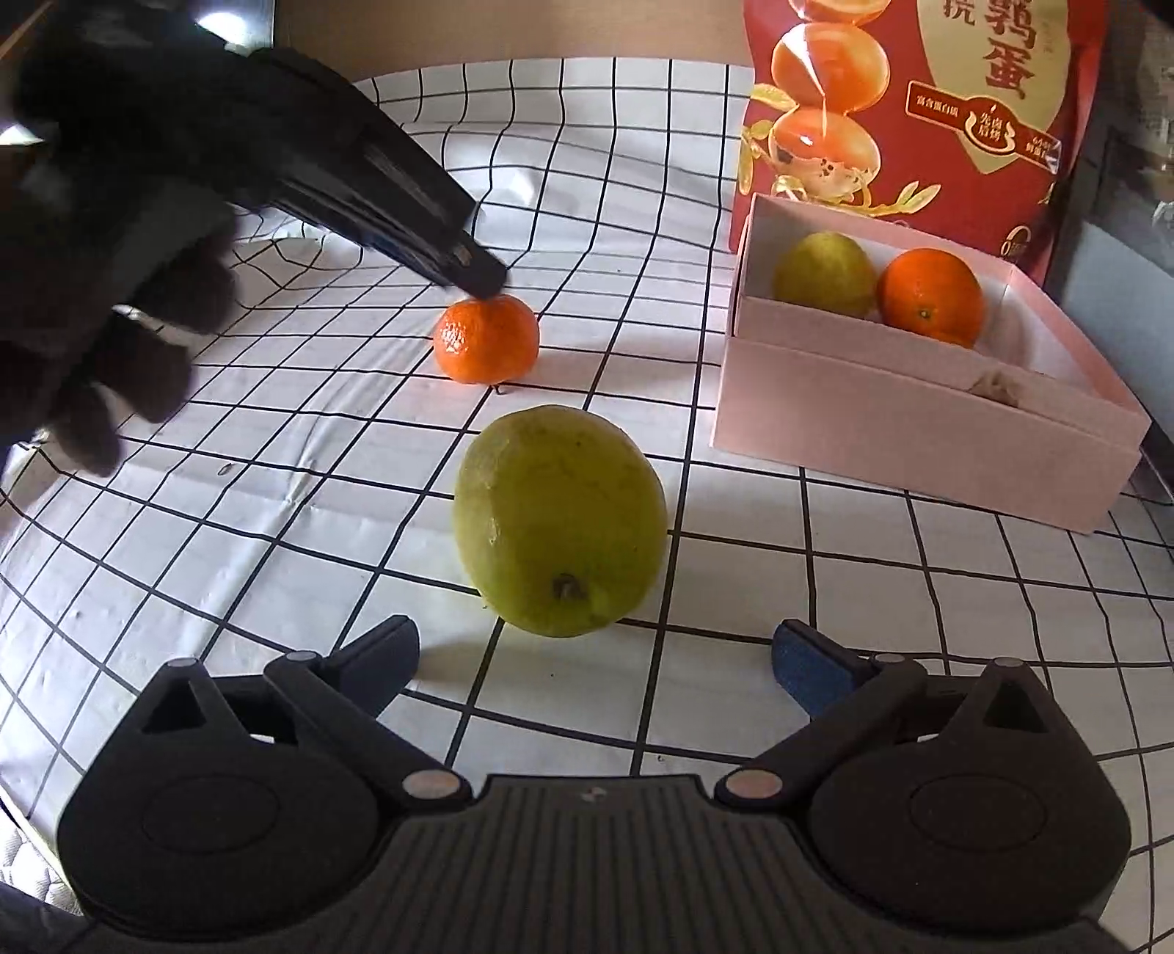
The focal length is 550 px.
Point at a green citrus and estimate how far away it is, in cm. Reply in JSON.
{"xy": [561, 522], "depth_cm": 11.7}
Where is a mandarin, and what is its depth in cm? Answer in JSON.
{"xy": [486, 340], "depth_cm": 22.5}
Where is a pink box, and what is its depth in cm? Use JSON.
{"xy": [917, 434], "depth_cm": 18.2}
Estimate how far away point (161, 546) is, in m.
0.176
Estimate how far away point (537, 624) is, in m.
0.125
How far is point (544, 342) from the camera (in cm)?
28.4
